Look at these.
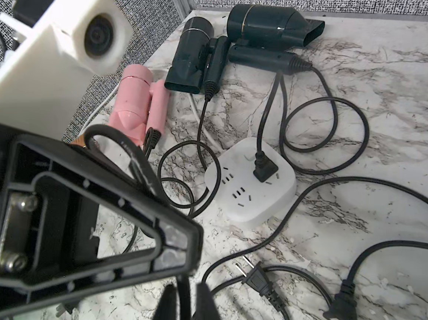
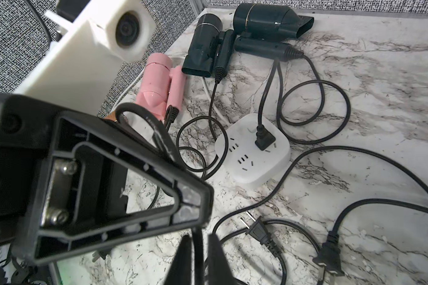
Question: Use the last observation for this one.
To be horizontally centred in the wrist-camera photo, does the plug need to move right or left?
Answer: left

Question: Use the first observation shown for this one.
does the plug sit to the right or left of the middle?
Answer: right

